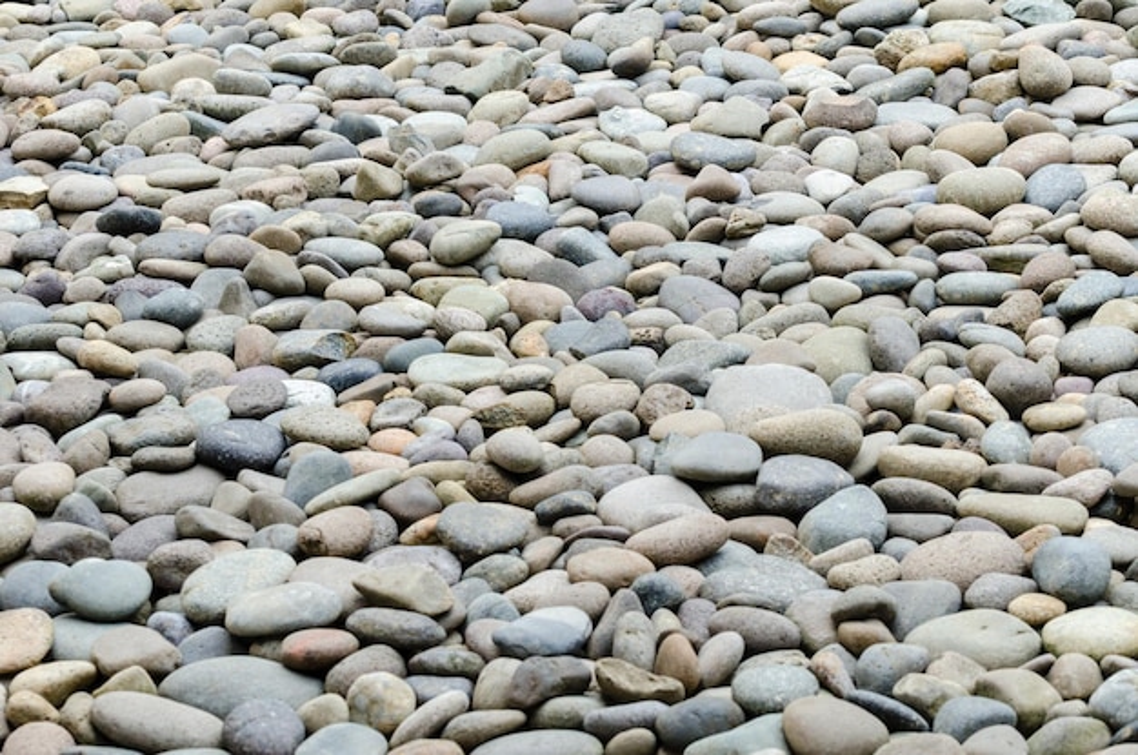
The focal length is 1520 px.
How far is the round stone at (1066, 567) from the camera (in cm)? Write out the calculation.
Opposite edges: (1030, 571), (1112, 571)
Actual size ~ 14.2 cm
Size in the image = 1112 - 1030 = 82 px
Distance from the camera = focal length * actual size / size in the image = 1520 * 14.2 / 82 = 263.2 cm
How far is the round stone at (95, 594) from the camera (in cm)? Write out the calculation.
Opposite edges: (49, 587), (151, 593)
Actual size ~ 18.6 cm
Size in the image = sqrt((151 - 49)**2 + (593 - 587)**2) = 102 px
Distance from the camera = focal length * actual size / size in the image = 1520 * 18.6 / 102 = 277.2 cm
